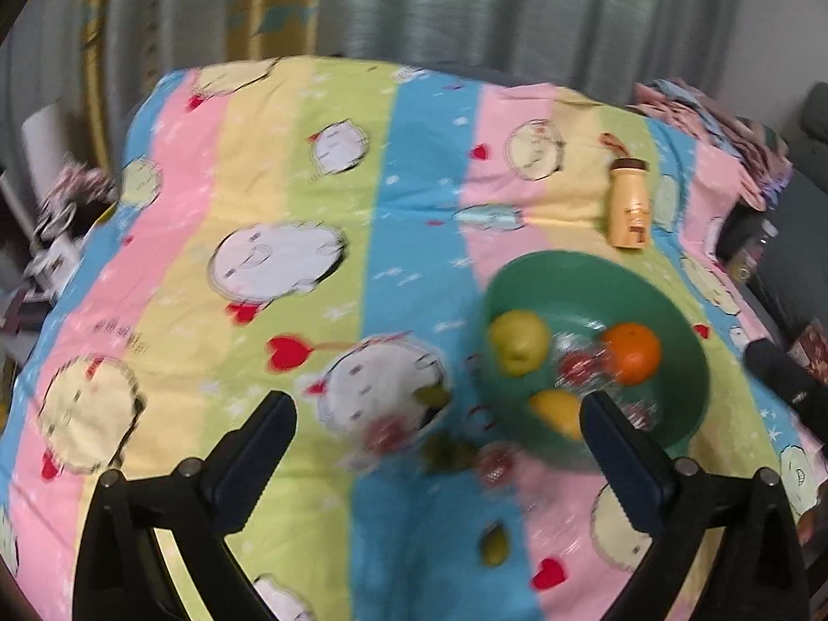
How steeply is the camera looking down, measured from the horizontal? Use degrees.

46

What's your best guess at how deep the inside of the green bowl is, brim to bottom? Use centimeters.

7.3

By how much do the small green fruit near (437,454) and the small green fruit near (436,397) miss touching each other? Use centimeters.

2.5

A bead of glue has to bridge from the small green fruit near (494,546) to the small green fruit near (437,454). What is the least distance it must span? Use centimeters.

5.1

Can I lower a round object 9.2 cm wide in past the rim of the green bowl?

yes

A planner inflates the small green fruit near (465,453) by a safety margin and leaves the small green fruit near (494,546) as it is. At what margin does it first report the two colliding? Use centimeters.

4.5

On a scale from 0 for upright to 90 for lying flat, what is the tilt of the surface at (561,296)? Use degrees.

20

